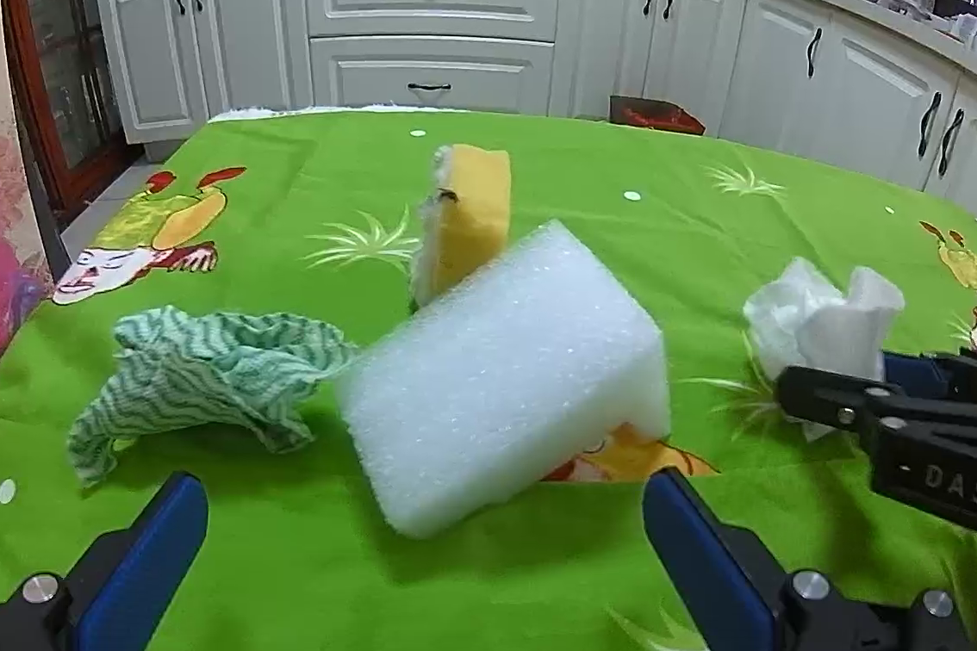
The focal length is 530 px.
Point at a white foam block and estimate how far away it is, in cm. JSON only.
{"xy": [507, 377], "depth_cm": 12.9}
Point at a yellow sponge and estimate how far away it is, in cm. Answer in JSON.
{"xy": [468, 218], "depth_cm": 17.3}
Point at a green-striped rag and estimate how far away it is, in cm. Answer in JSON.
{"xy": [205, 381], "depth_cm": 14.2}
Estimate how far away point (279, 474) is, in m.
0.158
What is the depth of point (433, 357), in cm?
14.1
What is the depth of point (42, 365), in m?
0.188
